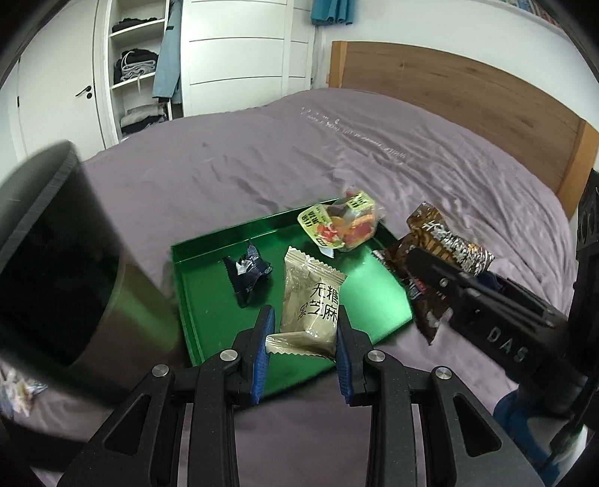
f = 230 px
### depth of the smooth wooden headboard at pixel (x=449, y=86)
66.2 cm

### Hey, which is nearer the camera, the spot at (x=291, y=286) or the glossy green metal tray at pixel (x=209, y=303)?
the spot at (x=291, y=286)

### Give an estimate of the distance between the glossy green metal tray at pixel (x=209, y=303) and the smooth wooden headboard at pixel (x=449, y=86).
118.3 cm

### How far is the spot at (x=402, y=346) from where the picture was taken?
22.2 cm

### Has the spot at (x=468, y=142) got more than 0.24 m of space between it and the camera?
yes

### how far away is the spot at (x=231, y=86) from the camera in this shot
112.2 cm

